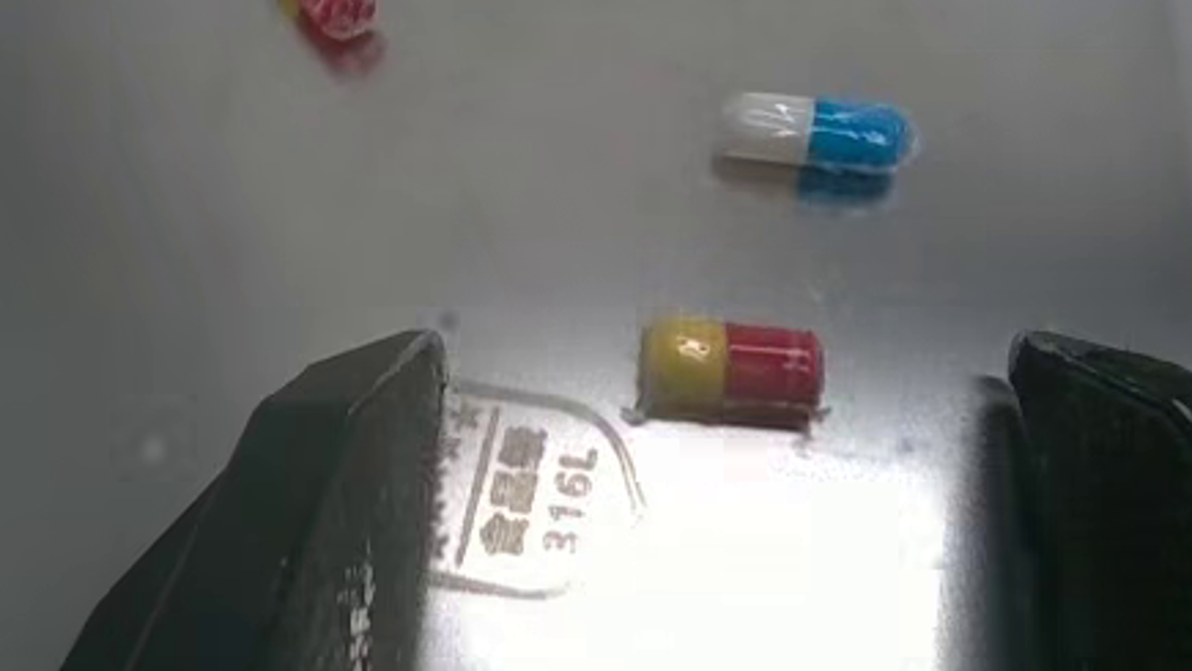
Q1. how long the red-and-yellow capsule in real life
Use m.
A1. 0.017 metres.

